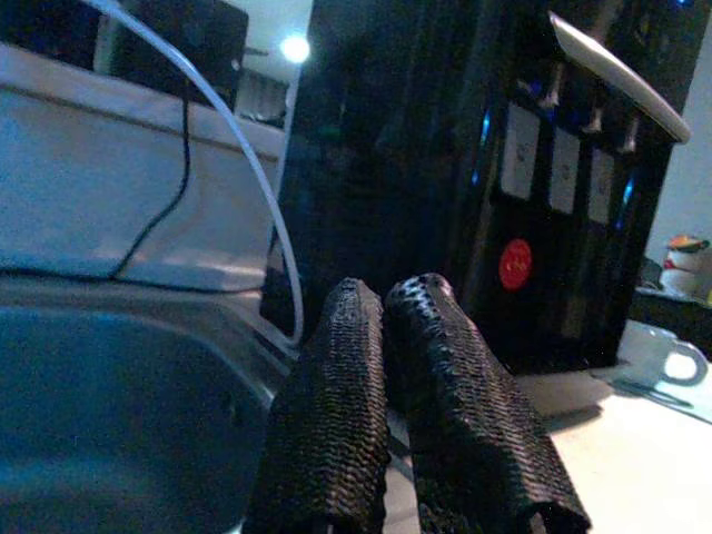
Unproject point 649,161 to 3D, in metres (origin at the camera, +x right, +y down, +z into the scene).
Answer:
(0.284, -0.098, 0.423)

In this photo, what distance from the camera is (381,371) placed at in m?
0.068

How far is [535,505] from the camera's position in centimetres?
5.2

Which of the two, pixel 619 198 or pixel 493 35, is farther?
pixel 619 198

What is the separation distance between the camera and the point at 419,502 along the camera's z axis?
6.4 cm

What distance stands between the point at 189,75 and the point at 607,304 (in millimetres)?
436

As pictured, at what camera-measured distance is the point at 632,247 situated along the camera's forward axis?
442 mm

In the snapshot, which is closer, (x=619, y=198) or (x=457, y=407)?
(x=457, y=407)

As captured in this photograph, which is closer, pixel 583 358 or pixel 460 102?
pixel 460 102

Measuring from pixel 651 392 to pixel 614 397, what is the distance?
8.1 centimetres

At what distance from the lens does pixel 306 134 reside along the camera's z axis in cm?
45.3

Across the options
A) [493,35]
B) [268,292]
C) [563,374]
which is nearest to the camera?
[493,35]

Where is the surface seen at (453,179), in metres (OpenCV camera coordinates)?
(0.067, -0.056, 0.296)

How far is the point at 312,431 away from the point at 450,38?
306 millimetres

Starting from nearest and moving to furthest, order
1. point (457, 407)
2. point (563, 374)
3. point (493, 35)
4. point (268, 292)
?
1. point (457, 407)
2. point (493, 35)
3. point (563, 374)
4. point (268, 292)

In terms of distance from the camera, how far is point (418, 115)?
0.319 meters

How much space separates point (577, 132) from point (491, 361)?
14.69 inches

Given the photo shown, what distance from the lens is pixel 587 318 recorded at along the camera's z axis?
0.451m

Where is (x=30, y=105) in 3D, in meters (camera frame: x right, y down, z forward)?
(-0.319, -0.158, 0.444)

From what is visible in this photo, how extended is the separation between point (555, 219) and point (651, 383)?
1.018 ft

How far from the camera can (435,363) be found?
0.068m

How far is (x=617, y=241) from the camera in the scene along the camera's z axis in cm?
43.8

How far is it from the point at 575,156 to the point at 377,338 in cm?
37.4
